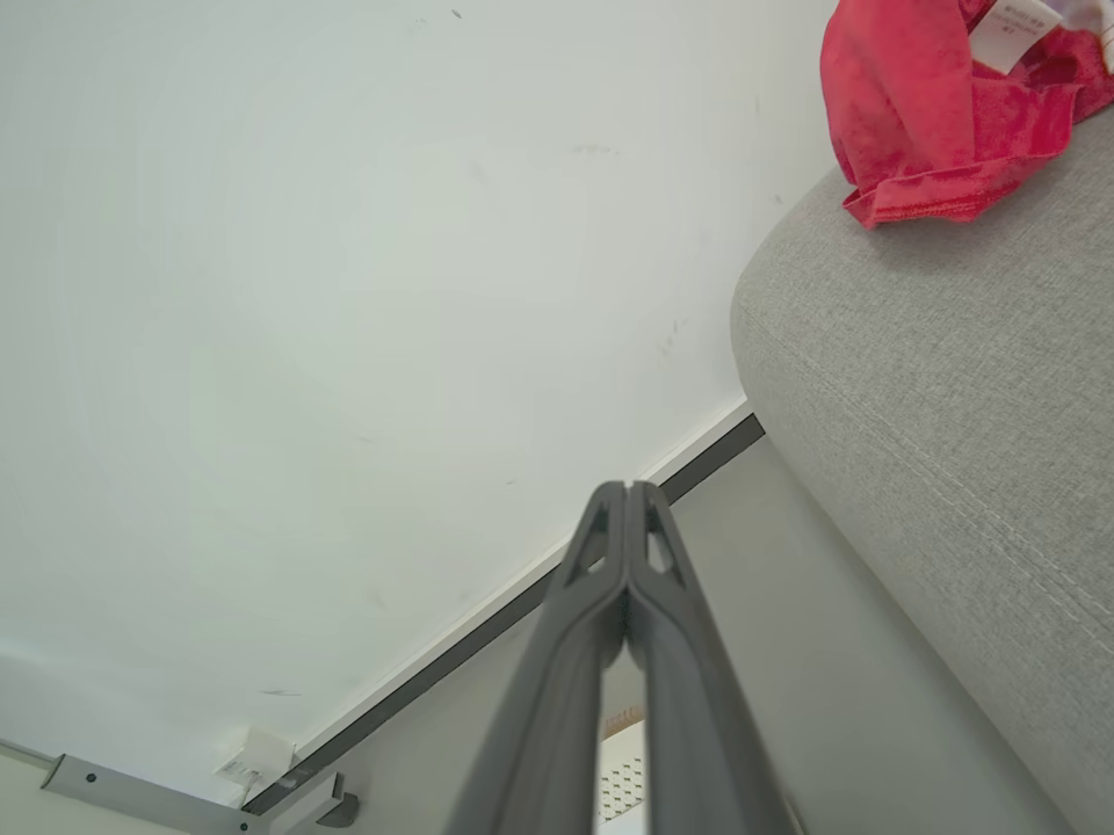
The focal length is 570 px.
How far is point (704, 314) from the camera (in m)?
0.705
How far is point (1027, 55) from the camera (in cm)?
23.6
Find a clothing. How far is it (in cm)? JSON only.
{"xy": [947, 129], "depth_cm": 21.9}
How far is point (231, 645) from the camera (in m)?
0.842
